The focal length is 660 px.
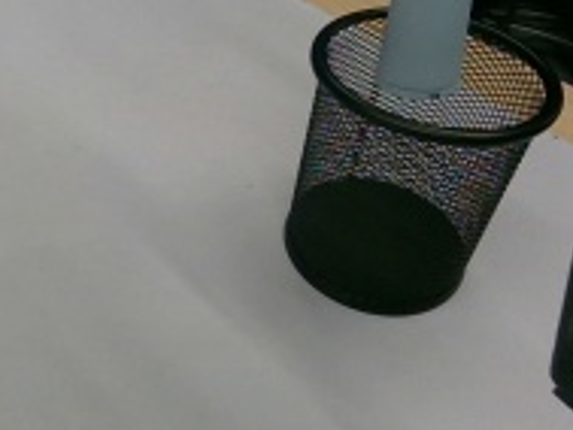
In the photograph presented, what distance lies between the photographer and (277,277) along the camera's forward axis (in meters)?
0.299

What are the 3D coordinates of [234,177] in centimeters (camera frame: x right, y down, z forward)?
(-2.8, -2.0, 34.4)

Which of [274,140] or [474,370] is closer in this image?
[474,370]

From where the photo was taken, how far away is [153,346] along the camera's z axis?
26.1cm

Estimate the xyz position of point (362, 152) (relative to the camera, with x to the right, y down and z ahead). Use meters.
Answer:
(0.026, -0.022, 0.243)

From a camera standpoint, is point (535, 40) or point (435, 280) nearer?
point (435, 280)

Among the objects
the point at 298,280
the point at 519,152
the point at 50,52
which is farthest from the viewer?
the point at 50,52

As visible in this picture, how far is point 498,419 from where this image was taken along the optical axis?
0.265m

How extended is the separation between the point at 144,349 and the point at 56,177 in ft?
0.376

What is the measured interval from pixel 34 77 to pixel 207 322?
20.6 cm

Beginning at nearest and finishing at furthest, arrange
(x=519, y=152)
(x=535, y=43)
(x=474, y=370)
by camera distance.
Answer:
(x=519, y=152) → (x=474, y=370) → (x=535, y=43)

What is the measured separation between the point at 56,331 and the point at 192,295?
0.060 m

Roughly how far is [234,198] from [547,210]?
15.8cm

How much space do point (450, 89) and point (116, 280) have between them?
6.23 inches

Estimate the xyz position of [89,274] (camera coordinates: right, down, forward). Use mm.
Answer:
(-87, 26, 282)

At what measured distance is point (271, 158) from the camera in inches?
14.13

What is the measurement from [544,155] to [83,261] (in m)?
0.261

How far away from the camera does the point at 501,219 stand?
0.349 metres

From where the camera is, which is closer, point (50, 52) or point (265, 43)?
point (50, 52)

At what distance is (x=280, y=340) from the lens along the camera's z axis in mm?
274

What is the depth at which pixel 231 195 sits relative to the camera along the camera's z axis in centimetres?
33.3

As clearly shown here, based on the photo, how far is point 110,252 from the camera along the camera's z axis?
0.961 ft

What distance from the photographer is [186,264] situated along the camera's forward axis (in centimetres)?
29.5
